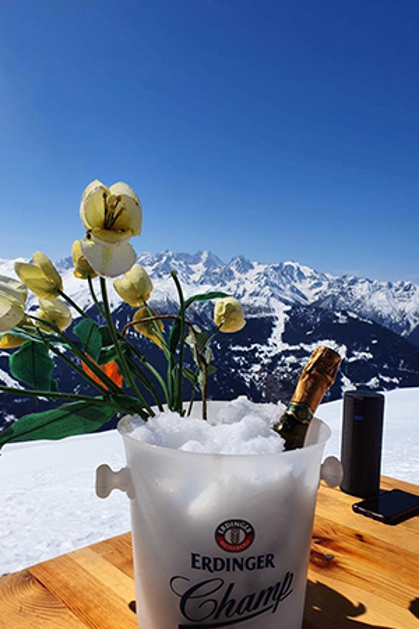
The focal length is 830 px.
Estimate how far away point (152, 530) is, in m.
0.821
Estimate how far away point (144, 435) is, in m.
0.822
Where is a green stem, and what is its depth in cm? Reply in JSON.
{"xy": [182, 343], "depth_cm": 89.1}
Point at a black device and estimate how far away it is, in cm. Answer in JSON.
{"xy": [362, 442], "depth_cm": 146.5}
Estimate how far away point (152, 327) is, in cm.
97.4
